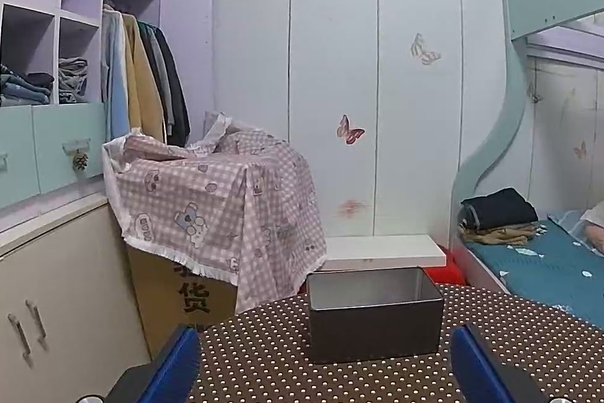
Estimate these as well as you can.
Quick one: is the dark grey box under 7 cm wide?
No.
Let me know the depth of the dark grey box. Answer in cm.
39 cm.
